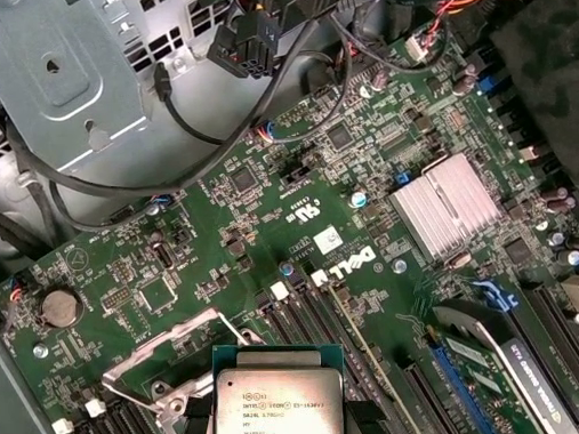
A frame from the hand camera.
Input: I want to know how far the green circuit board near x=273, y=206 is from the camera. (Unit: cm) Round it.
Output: 25
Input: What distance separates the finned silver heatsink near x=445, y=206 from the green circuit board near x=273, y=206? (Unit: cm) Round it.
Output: 9
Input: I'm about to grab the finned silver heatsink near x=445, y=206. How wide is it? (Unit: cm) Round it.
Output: 5
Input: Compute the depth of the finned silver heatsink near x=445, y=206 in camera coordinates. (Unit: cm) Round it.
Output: 24
